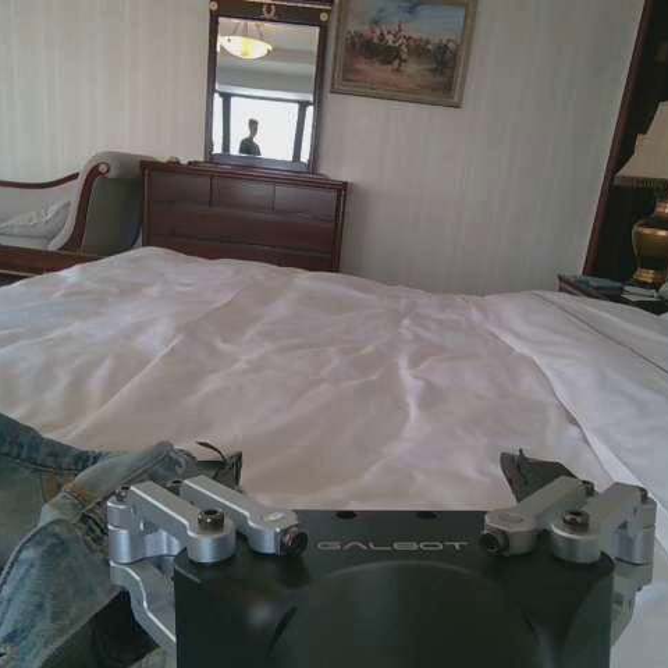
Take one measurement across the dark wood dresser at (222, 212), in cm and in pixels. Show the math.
Physical span ≈ 113.1 cm
Endpoints: (143, 204), (341, 225)
Span in pixels = √((341 − 143)² + (225 − 204)²) = 199 px
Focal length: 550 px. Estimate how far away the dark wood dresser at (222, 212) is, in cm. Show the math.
Distance = focal length × physical span / span in pixels = 550 × 113.1 / 199 = 312.6 cm
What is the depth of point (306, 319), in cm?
113.2
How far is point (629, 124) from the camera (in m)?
3.19
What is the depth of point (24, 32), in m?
3.28
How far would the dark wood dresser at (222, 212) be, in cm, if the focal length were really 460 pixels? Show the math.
Distance = focal length × physical span / span in pixels = 460 × 113.1 / 199 = 261.4 cm
